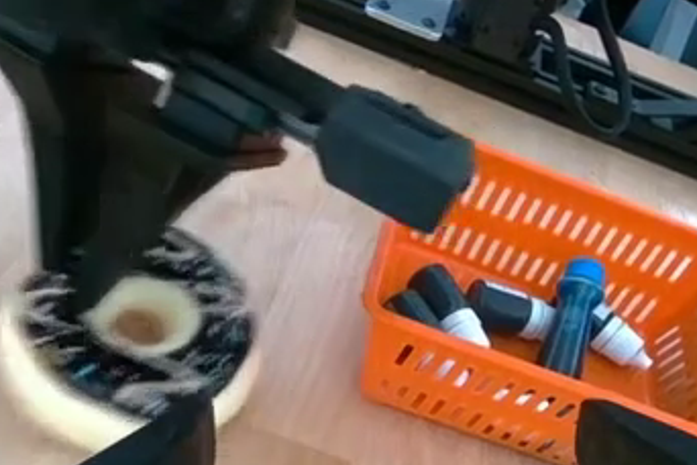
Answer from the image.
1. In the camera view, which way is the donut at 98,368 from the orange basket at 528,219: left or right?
left
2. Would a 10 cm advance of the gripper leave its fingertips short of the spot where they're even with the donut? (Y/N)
N
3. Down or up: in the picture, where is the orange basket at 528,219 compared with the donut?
up
